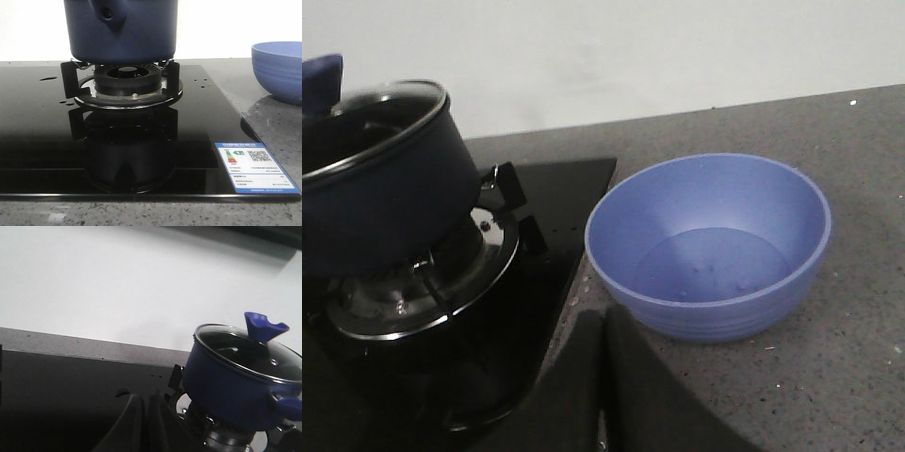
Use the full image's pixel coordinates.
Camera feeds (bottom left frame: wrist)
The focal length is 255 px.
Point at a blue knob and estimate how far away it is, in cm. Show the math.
Position in the image: (264, 326)
Edges: (258, 341), (267, 319)
Apparent span = √((267 − 258)² + (341 − 319)²) = 24 px
Physical span ≈ 3.2 cm
Distance = focal length × physical span ÷ apparent span = 255 × 3.2 ÷ 24 = 34.0 cm
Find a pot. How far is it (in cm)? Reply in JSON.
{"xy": [235, 382], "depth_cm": 31.5}
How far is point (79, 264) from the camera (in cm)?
51.3
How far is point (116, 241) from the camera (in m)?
0.51
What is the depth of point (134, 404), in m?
0.10
